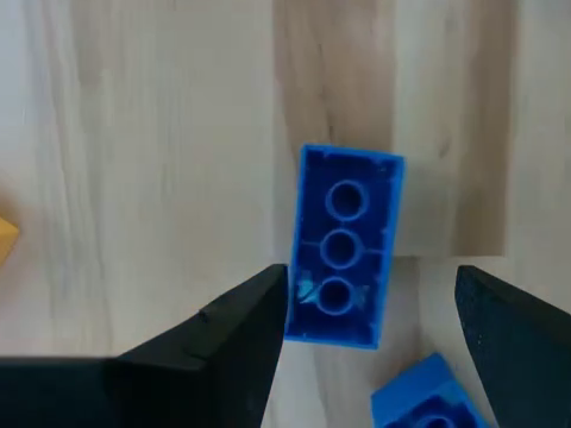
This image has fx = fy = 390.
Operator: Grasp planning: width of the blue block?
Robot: 3.1 cm
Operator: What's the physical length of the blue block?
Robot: Probably 6.1 cm.
